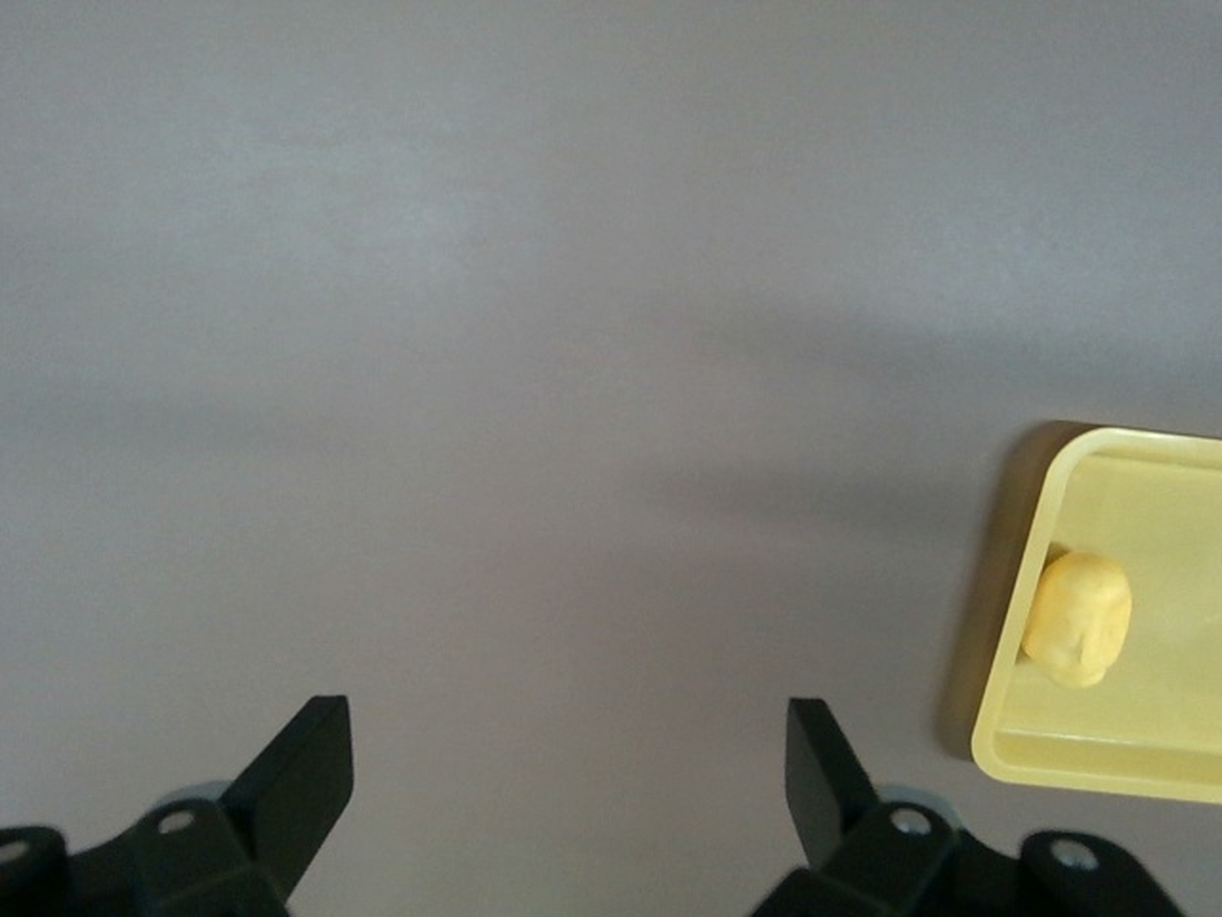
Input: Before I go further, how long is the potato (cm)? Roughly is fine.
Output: 9cm.
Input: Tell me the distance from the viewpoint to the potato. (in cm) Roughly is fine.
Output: 46cm.
